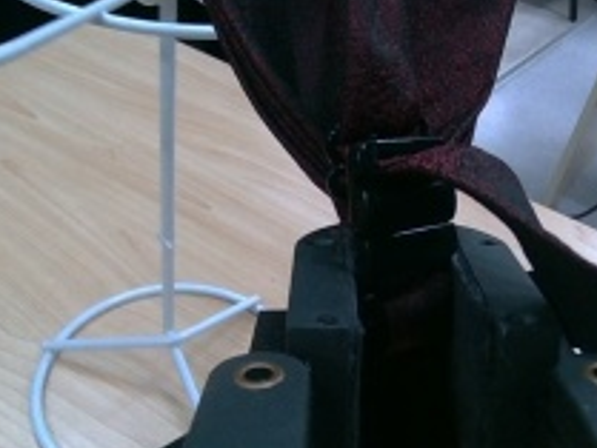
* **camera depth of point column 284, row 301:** 37.7 cm.
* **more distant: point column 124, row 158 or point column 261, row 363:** Point column 124, row 158.
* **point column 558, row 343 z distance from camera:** 7.5 cm.
